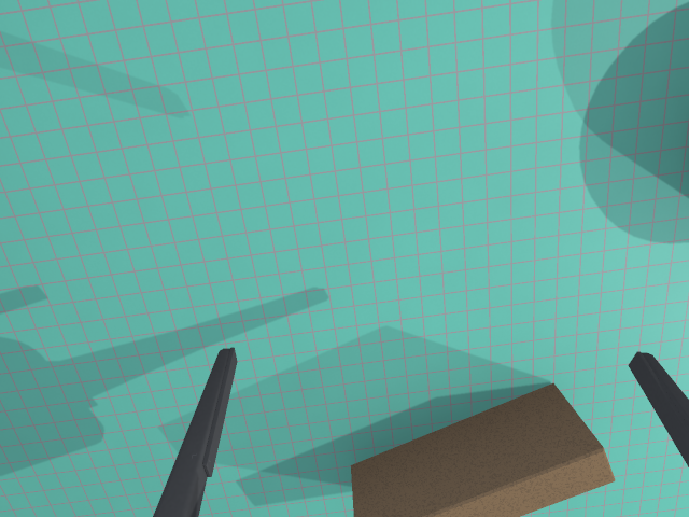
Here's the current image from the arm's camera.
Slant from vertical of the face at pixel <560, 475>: 90 deg
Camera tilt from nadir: 20 deg
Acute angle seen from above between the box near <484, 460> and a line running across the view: 26 deg
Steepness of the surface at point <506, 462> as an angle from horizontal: 90 deg
